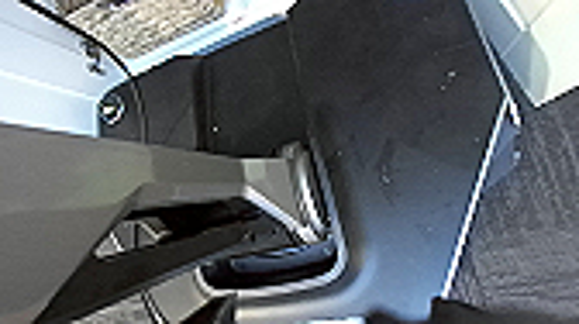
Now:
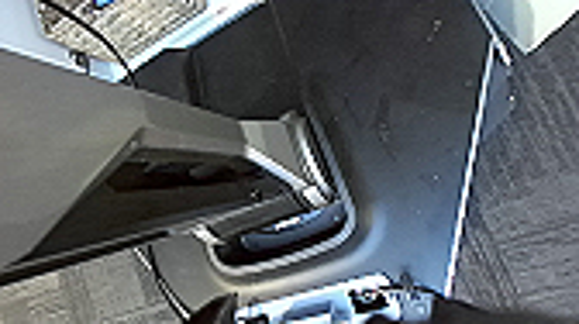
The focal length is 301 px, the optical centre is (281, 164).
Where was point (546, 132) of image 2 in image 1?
[546, 185]
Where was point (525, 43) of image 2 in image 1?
[537, 95]
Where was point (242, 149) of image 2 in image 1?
[242, 191]
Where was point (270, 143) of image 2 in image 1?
[270, 180]
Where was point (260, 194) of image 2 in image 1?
[253, 236]
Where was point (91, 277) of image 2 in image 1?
hidden
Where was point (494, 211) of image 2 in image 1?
[485, 258]
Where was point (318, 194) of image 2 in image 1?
[311, 233]
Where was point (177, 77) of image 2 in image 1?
[185, 86]
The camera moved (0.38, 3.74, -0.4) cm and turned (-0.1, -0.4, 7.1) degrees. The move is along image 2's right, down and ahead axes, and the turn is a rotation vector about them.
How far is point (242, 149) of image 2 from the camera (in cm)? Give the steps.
In image 1: (242, 191)
Lens distortion: small
With the camera's turn undone = (242, 191) rotated by (0.1, 0.4, -7.1) degrees = (248, 195)
Parallax in y = 195 - 149 = 46 px
Pixels from centre = 195 - 164 = 31 px
Depth = (focal length * move down - pixels from centre * move ahead) / parallax = (301 * 3.74 - 31 * (-0.4)) / 46 = (1125.74 - (-12.4)) / 46 = 1138.14 / 46 = 24.7 cm
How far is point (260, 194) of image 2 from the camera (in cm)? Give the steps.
In image 1: (253, 236)
Lens distortion: small
With the camera's turn undone = (253, 236) rotated by (0.1, 0.4, -7.1) degrees = (264, 238)
Parallax in y = 238 - 194 = 44 px
Pixels from centre = 238 - 164 = 74 px
Depth = (focal length * move down - pixels from centre * move ahead) / parallax = (301 * 3.74 - 74 * (-0.4)) / 44 = (1125.74 - (-29.6)) / 44 = 1155.34 / 44 = 26.3 cm
